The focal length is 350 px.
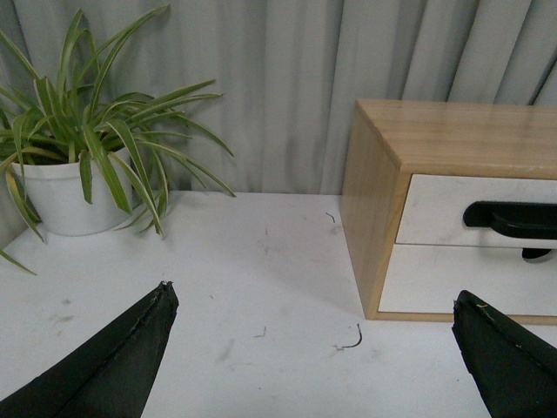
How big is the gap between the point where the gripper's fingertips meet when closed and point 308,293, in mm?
382

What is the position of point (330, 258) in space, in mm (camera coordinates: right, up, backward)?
(81, -69, -543)

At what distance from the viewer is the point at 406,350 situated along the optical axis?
396 millimetres

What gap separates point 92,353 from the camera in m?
0.071

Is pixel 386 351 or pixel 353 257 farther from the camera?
pixel 353 257

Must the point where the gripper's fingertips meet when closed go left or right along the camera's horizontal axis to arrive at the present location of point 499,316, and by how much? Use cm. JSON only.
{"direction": "right", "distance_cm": 4.6}

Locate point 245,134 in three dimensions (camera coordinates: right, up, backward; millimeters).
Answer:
(-61, 149, -651)

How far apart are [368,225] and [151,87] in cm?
44.5

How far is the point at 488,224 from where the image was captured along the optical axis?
0.342 metres

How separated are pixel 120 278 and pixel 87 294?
0.149 feet

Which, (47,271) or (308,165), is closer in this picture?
(47,271)

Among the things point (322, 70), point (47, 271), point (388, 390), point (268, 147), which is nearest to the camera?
point (388, 390)

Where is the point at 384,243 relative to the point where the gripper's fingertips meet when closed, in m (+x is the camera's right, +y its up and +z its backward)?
(0.103, -0.010, -0.266)

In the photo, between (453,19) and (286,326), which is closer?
(286,326)

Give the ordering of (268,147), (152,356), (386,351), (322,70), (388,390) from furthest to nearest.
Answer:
(268,147) → (322,70) → (386,351) → (388,390) → (152,356)

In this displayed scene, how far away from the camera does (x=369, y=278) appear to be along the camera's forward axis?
0.423m

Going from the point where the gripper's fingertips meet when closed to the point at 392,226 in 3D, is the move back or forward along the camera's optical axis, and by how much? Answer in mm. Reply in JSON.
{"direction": "forward", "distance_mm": 254}

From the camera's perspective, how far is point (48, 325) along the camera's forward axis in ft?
1.341

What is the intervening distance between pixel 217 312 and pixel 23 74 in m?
0.464

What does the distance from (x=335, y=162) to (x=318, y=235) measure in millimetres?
160

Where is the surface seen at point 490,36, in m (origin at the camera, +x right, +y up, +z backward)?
(0.323, 0.271, -0.524)

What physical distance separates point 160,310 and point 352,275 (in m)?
0.444

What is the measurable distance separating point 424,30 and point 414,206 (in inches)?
13.62

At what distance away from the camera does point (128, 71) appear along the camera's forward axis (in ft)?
1.935

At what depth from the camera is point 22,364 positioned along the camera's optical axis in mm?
364

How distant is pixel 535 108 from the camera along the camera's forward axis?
54.4cm

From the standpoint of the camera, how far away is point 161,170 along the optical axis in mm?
599
